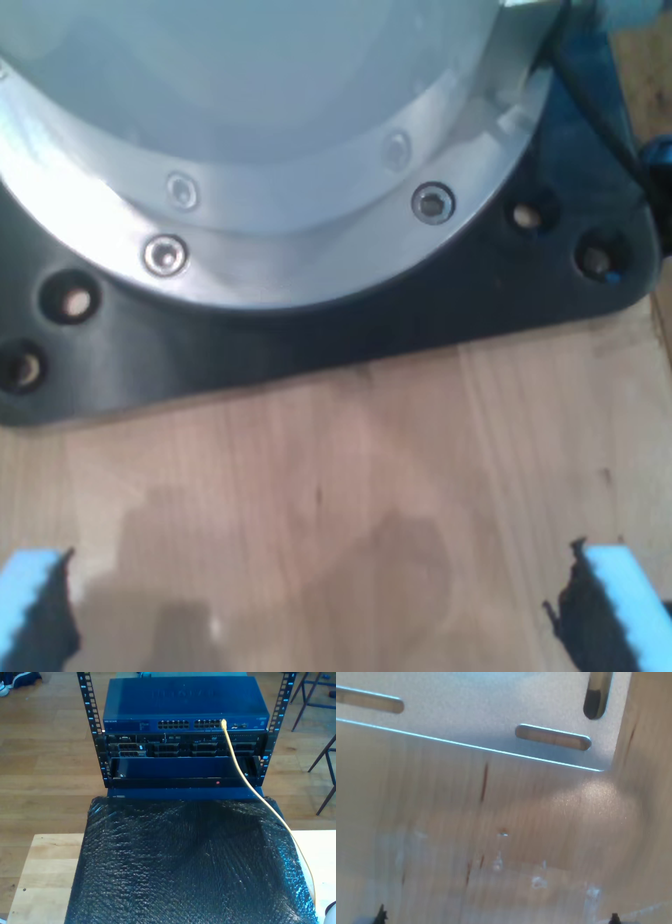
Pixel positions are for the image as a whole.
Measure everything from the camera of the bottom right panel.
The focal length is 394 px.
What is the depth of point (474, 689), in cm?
15.9
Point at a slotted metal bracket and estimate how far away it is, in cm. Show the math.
Pixel: (477, 711)
Edge pixels: (351, 720), (621, 720)
Apparent span = 621 - 351 = 270 px
Actual span ≈ 10.9 cm
Distance from the camera = focal length · actual span / apparent span = 394 · 10.9 / 270 = 15.9 cm
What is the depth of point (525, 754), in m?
0.16
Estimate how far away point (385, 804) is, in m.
0.17
